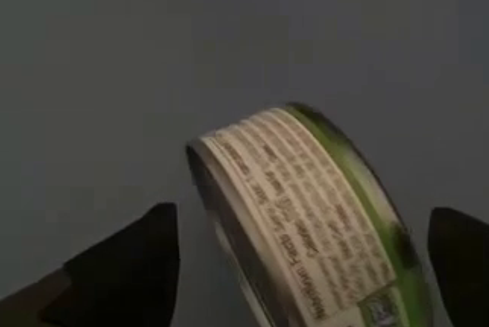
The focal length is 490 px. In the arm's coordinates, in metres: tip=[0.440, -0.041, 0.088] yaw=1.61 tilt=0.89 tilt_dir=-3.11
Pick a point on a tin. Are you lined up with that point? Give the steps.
Tin: at (313, 248)
Where the gripper would land if it went straight down: (312, 233)
Error right in the image ≈ 0.000 m
Error up in the image ≈ -0.004 m
Image right, in the arm's axes = (cos(yaw), sin(yaw)) = (cos(1.61), sin(1.61)) = (-0.039, 0.999)
Image up, in the arm's axes = (-sin(yaw), cos(yaw)) = (-0.999, -0.039)
Move = error right · image right + error up · image up = 0.000 · (-0.039, 0.999) + (-0.004) · (-0.999, -0.039) = (0.004, 0.000) m
Goal = tip + move = (0.440, -0.041) + (0.004, 0.000) = (0.444, -0.041) m
Distance to move = √(0.004² + 0.000²) = 0.004 m
Lined up (within 0.02 m)? 0.004 < 0.02, so yes
